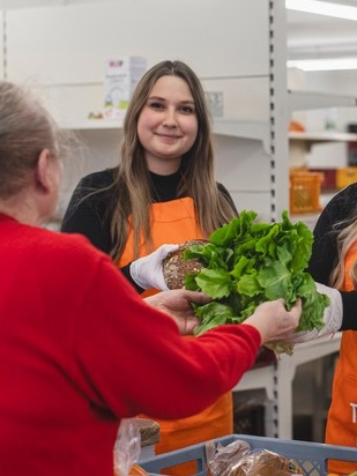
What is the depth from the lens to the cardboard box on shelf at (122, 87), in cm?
462.1
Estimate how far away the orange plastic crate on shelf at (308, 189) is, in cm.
543.8
